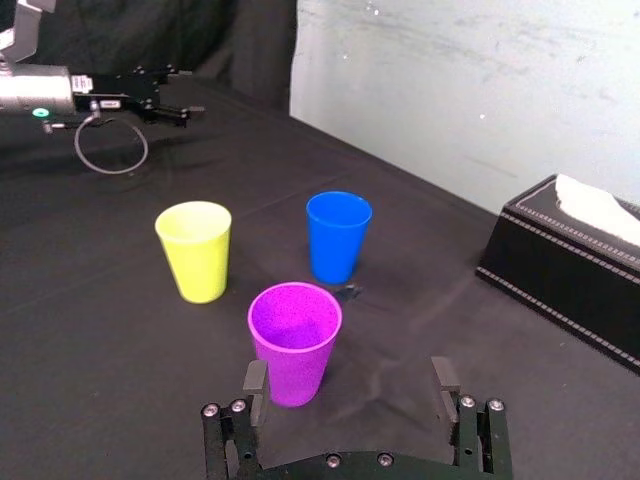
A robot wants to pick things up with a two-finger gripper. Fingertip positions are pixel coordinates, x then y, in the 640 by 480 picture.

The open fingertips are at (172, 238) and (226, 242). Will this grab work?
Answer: No

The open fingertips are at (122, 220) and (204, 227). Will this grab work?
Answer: No

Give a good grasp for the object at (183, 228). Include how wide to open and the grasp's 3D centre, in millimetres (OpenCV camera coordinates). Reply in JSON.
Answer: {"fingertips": [[148, 253], [244, 242]], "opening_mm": 85, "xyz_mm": [-116, 1, 363]}

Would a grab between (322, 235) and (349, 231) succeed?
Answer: No

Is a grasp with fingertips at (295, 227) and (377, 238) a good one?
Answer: Yes

